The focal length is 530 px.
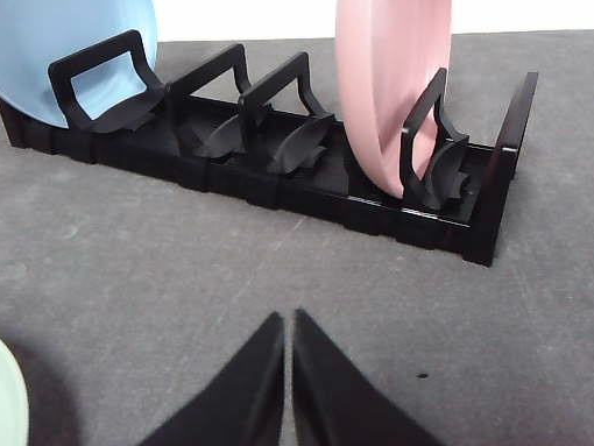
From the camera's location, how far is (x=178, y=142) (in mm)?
381

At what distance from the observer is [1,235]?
351 millimetres

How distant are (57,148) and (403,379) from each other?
0.341m

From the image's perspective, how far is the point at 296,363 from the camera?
10.3cm

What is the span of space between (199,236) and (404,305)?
0.456 feet

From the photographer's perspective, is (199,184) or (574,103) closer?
(199,184)

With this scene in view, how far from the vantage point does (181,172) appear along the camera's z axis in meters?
0.391

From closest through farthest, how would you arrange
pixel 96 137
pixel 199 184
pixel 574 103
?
pixel 199 184 → pixel 96 137 → pixel 574 103

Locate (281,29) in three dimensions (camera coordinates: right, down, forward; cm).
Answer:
(-2.1, -25.6, 68.9)

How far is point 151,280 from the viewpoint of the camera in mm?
313

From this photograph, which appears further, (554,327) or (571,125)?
(571,125)

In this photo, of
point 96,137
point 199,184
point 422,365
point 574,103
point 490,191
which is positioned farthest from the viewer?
point 574,103

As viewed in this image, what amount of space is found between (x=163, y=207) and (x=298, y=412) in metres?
0.289

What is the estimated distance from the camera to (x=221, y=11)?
26.56 inches

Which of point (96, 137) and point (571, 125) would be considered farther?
point (571, 125)

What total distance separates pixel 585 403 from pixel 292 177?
227 millimetres

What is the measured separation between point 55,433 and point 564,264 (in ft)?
0.938

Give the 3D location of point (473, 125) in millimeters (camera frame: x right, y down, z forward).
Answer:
(158, -88, 473)

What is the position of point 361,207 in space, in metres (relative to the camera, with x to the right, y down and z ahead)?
(0.042, -0.010, 0.339)

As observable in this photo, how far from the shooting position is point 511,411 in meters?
0.240

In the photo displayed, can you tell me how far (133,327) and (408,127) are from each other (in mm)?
191

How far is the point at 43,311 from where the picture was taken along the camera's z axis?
29.4 centimetres

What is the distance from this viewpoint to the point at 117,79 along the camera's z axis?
1.572 ft
